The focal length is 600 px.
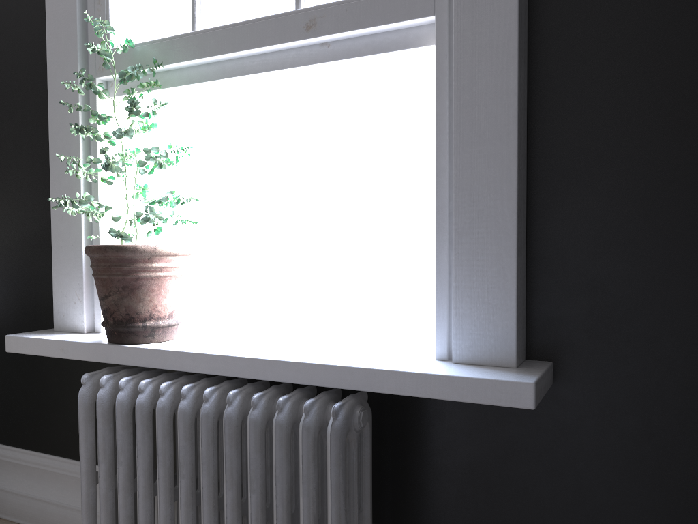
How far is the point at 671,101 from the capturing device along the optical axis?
1.57 m

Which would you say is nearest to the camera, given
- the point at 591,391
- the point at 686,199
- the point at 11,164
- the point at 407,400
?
the point at 686,199

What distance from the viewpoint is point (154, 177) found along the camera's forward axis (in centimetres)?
273

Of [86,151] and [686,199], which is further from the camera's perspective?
[86,151]

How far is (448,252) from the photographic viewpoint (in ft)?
5.71

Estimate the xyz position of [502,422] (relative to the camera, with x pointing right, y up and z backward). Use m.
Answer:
(0.46, -0.44, -1.80)

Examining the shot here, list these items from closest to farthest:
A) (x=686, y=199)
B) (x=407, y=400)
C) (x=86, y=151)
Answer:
(x=686, y=199) < (x=407, y=400) < (x=86, y=151)

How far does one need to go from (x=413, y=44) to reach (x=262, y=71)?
0.54 meters

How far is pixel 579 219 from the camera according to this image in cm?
168

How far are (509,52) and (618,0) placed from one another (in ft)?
1.06

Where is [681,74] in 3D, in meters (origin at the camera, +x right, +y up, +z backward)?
(0.86, 0.51, -1.56)

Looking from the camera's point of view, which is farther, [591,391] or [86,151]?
[86,151]

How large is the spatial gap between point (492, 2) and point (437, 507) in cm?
149

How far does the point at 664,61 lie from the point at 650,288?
594 mm

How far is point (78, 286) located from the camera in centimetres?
238

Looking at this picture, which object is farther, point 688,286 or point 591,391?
point 591,391

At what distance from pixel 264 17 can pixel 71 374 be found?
1700 millimetres

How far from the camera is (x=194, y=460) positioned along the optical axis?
187 cm

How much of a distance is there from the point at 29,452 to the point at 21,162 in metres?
1.31

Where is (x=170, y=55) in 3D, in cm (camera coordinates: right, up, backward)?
(-64, 78, -216)

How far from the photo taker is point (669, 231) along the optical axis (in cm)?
158

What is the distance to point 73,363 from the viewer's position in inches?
103

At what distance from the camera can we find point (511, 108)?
161cm
